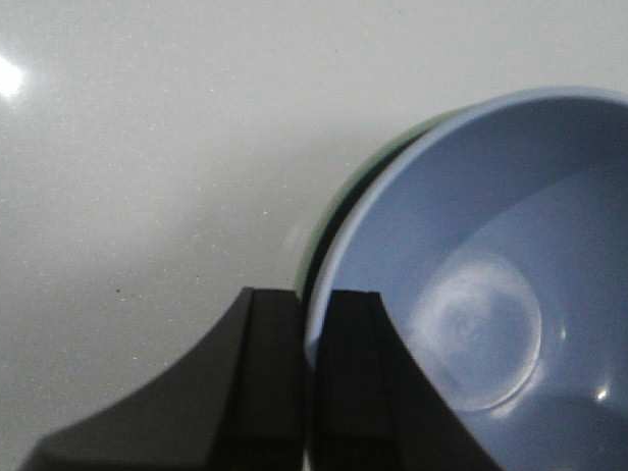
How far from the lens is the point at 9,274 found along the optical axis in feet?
0.595

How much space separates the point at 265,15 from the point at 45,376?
0.158 m

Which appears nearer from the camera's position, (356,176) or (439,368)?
(439,368)

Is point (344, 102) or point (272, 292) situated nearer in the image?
point (272, 292)

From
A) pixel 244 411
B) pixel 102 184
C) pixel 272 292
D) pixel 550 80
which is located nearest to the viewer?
pixel 244 411

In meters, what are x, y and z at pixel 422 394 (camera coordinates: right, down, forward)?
(0.018, 0.026, 0.083)

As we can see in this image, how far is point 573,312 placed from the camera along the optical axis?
17.1 cm

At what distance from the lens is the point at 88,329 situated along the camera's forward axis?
184mm

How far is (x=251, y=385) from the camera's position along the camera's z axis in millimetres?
83

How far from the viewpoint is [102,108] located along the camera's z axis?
18.7 cm

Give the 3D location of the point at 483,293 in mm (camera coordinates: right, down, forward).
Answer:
(57, 19, 171)

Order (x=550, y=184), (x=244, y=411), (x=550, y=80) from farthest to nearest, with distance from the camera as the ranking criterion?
(x=550, y=80) → (x=550, y=184) → (x=244, y=411)

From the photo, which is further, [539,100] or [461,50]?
[461,50]

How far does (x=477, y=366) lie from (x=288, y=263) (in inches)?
2.99

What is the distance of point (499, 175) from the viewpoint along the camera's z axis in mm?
151

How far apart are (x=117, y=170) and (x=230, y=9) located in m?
0.077

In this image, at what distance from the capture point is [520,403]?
17.1 centimetres

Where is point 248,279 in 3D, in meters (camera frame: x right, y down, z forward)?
(-0.025, 0.017, 0.191)

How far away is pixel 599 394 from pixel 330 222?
106 millimetres

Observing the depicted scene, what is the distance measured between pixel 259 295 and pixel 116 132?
0.363 feet

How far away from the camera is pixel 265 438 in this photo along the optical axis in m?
0.072

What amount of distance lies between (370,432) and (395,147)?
0.456 feet

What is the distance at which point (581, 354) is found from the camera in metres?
0.171
